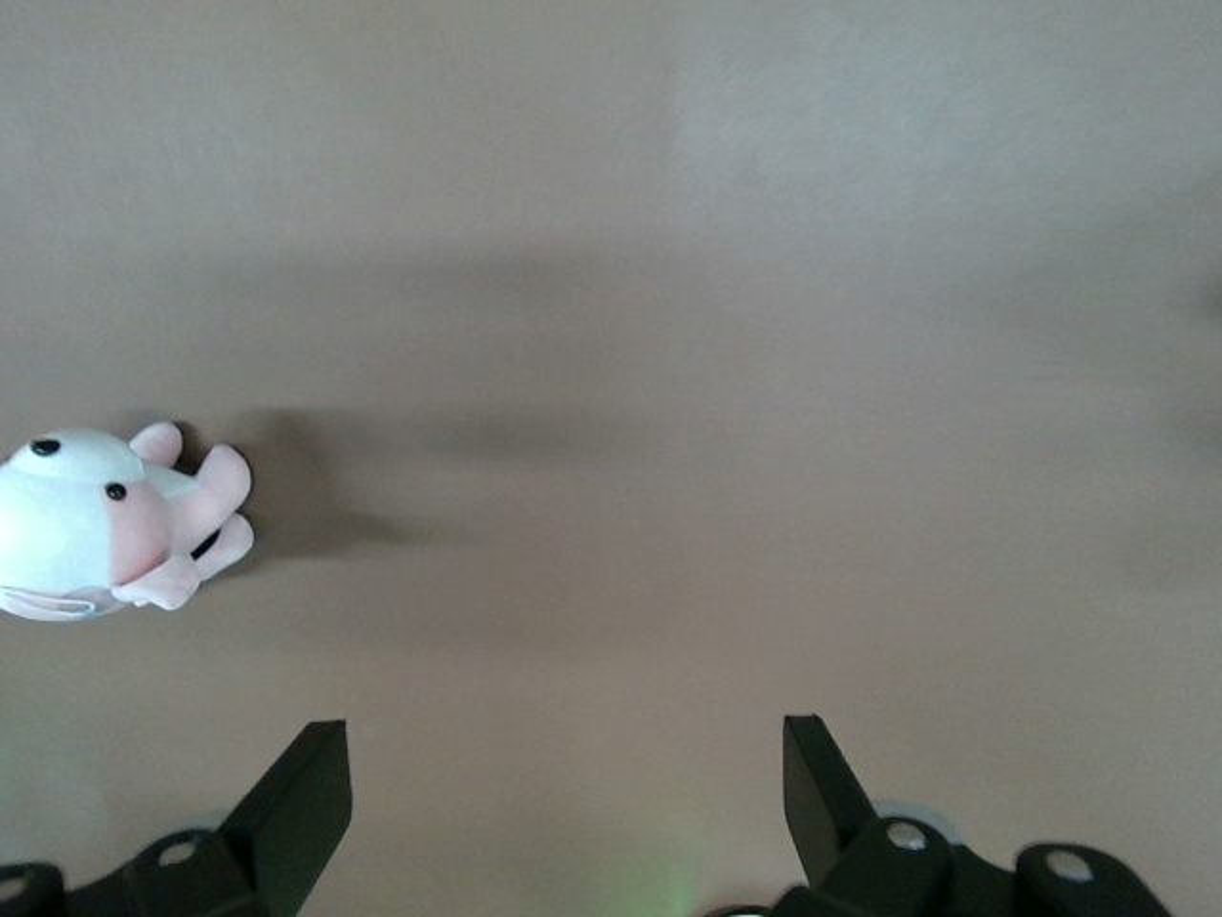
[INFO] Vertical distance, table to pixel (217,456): 20 mm
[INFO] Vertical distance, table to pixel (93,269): 0 mm
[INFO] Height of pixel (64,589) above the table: 156 mm
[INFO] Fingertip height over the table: 358 mm
